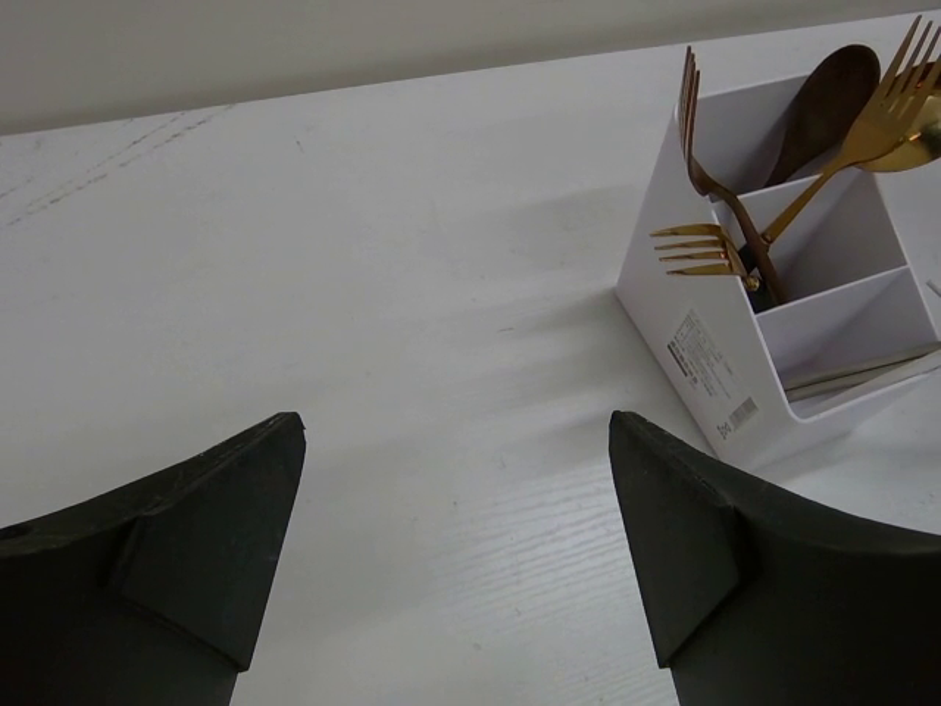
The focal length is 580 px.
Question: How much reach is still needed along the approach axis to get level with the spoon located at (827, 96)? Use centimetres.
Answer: 19.5

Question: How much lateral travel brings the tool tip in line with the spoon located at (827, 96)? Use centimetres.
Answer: right: 18.0

